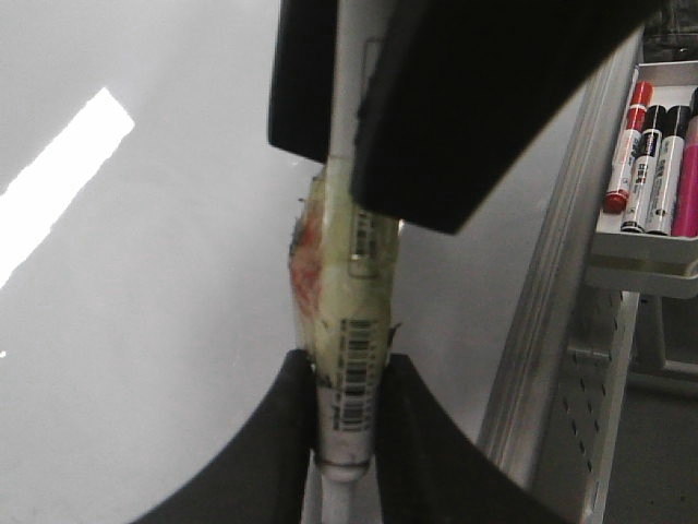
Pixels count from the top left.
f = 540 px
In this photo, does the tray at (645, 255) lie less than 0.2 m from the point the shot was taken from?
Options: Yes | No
No
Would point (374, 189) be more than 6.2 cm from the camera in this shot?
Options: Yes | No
Yes
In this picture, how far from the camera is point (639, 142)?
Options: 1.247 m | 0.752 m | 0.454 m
0.454 m
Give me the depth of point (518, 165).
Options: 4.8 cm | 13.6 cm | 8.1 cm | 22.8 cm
22.8 cm
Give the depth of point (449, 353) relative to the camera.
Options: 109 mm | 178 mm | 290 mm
178 mm
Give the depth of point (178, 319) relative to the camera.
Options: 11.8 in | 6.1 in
6.1 in
